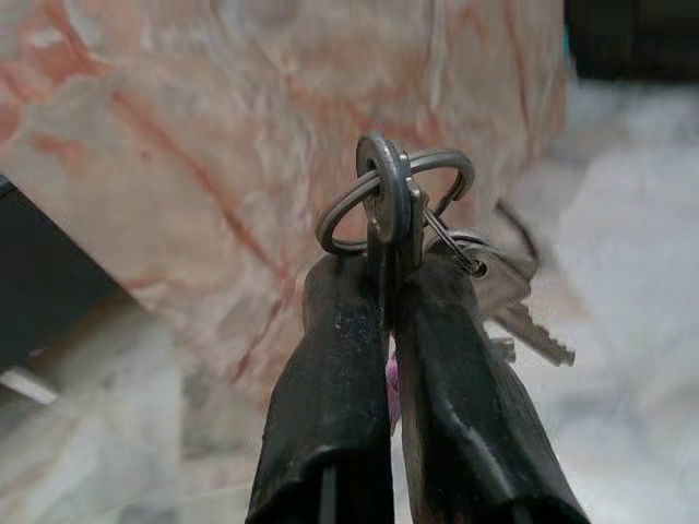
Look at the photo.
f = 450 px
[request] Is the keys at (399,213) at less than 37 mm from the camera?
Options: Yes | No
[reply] No
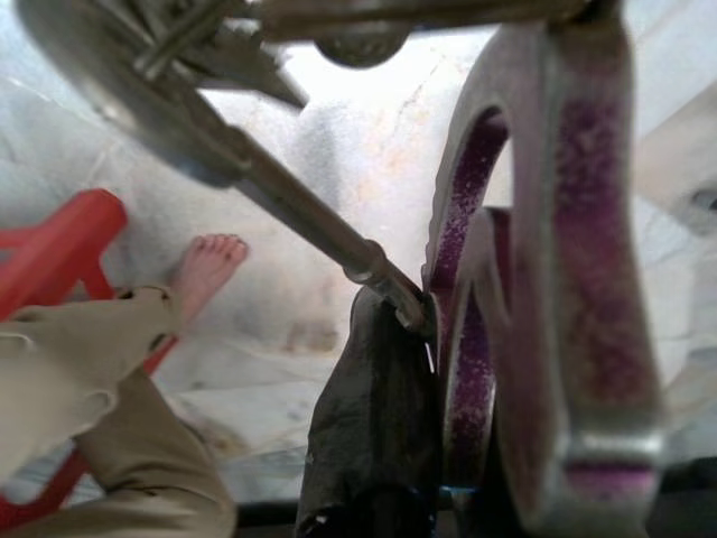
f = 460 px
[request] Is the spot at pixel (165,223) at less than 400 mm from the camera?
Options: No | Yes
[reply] No
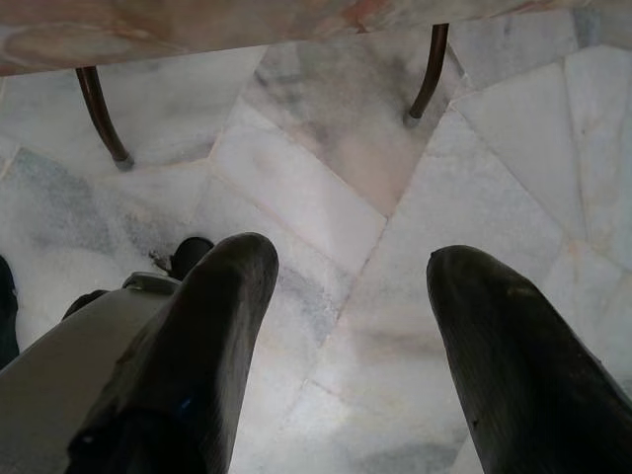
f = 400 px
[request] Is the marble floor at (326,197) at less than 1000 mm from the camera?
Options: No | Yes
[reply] Yes
